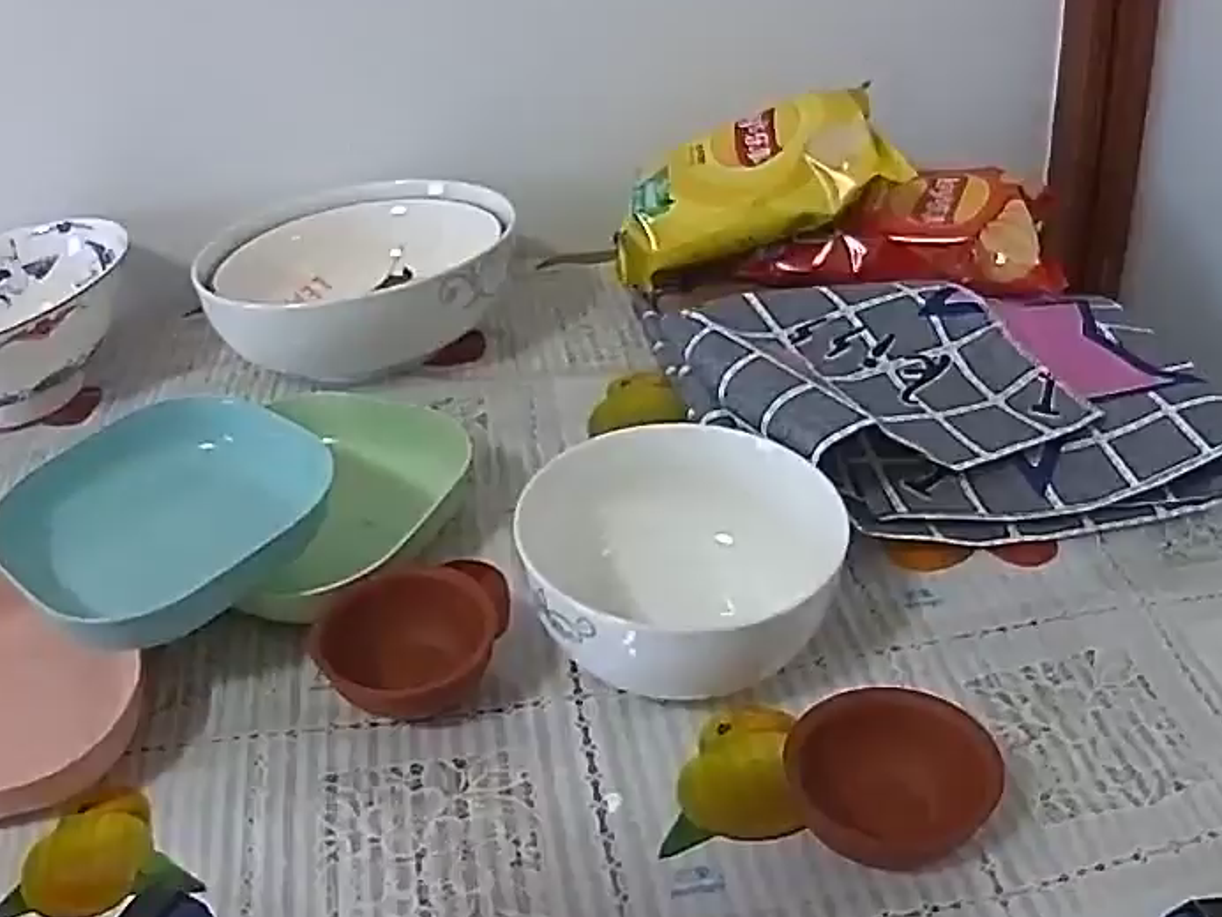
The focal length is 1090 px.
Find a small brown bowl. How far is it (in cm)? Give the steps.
Location: (894, 778)
Edge pixels: (786, 778), (1003, 778)
Size in the image = 1003 - 786 = 217 px
Real size ~ 7.2 cm
Distance = focal length * real size / size in the image = 1090 * 7.2 / 217 = 36.2 cm
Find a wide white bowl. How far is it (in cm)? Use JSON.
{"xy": [422, 244], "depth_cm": 66.8}
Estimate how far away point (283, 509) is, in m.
0.430
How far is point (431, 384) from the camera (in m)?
0.585
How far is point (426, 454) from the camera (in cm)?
51.3
